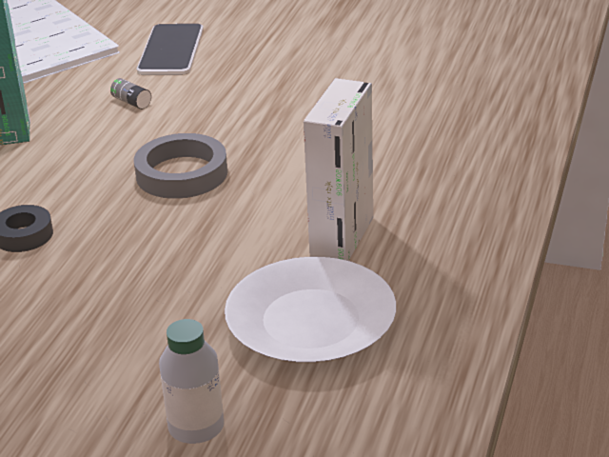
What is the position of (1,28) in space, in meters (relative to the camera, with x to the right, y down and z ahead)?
(-0.344, -0.227, 1.399)

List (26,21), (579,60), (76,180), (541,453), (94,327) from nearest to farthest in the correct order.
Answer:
(94,327) < (76,180) < (579,60) < (26,21) < (541,453)

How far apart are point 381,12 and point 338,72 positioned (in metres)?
0.20

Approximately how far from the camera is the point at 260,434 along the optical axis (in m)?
1.04

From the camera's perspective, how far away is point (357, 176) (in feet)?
4.04

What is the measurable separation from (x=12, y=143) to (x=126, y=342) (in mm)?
427

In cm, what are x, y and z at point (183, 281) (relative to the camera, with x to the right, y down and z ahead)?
(-12.1, 5.3, 123.3)

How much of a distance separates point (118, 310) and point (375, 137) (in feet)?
1.36

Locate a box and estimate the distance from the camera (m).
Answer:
[339,168], 1.181 m

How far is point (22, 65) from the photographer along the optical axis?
64.36 inches

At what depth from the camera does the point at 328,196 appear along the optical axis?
1203mm

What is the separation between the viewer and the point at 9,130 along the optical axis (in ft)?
4.82

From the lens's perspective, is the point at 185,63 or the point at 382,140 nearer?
the point at 382,140

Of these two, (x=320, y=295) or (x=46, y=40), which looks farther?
(x=46, y=40)

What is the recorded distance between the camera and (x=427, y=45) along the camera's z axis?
1.66m

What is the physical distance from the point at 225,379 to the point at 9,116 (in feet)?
1.72

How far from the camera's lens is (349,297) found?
3.909ft

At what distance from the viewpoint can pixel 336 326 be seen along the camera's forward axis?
1157 mm
